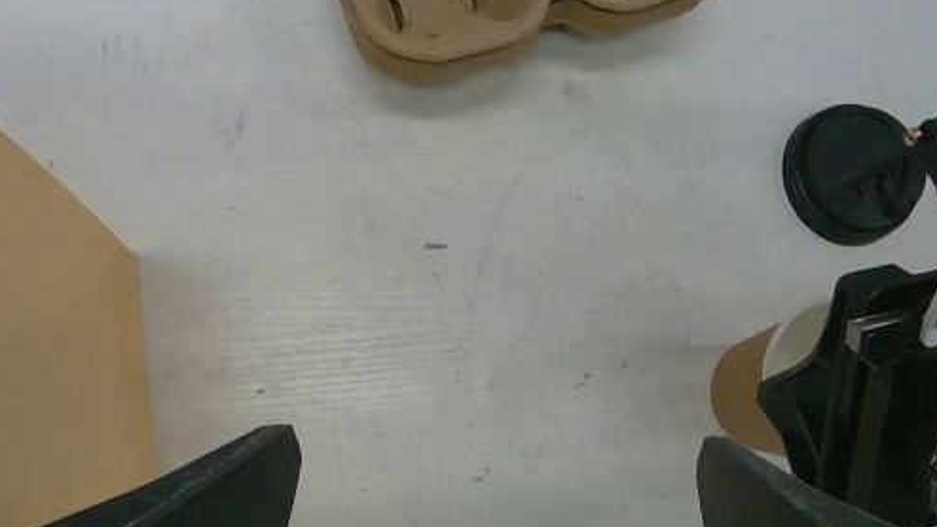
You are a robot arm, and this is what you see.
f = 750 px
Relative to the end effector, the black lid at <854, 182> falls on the right.
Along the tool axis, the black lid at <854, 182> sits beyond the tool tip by 30.2 cm.
